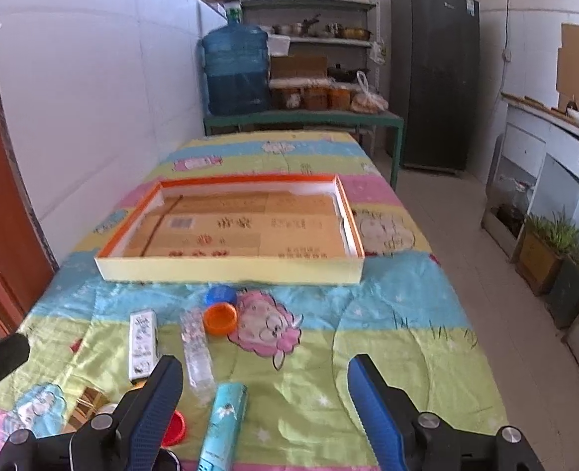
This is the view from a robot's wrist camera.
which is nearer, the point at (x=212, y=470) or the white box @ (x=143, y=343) the point at (x=212, y=470)
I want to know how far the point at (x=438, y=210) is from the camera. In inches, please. roughly 63.8 inches
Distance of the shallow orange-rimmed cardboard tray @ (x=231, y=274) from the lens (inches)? roughly 12.2 inches
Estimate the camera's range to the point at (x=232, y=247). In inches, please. roughly 14.5 inches
